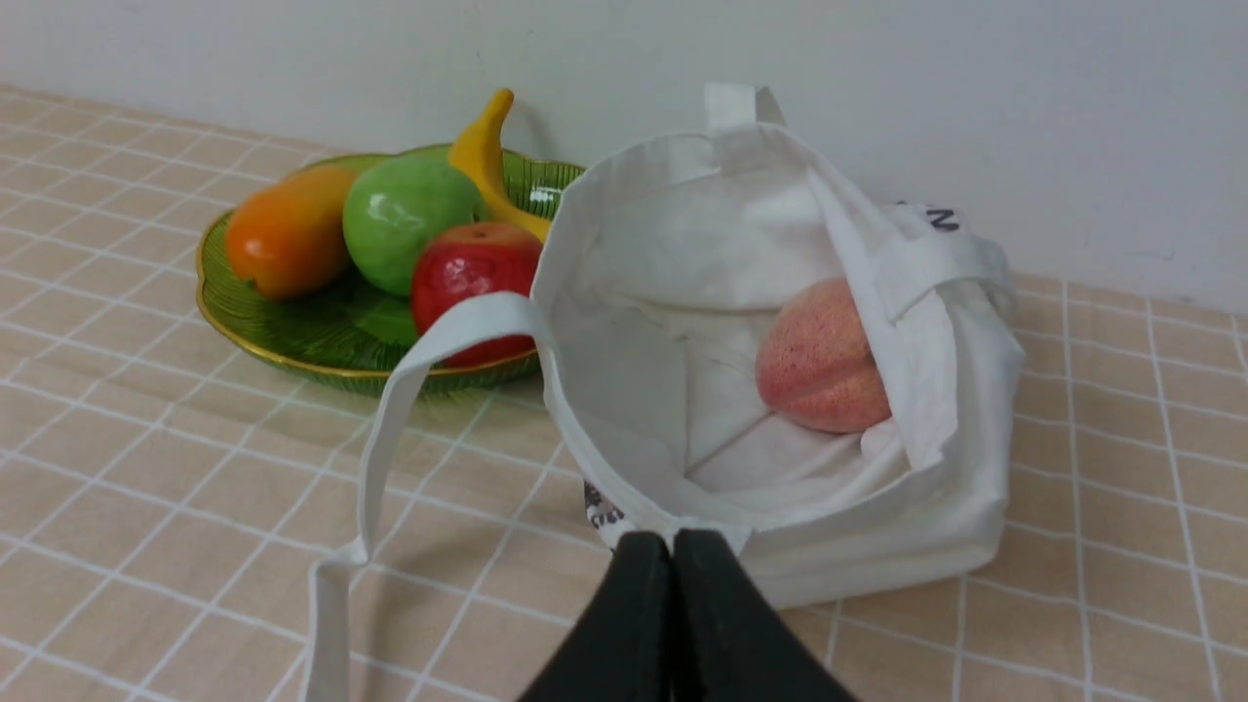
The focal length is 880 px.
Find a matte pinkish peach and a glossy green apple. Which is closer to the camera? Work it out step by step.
Matte pinkish peach: at (823, 357), depth ≈ 40.2 cm
Glossy green apple: at (409, 218), depth ≈ 48.0 cm
Compare the depths: 40.2 < 48.0
Closer: matte pinkish peach
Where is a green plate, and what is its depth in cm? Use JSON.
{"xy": [303, 337], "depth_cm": 49.3}
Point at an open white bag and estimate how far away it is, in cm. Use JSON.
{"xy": [878, 545], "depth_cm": 32.3}
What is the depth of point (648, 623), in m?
0.090
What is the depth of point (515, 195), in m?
0.592
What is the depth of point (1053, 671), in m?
0.350
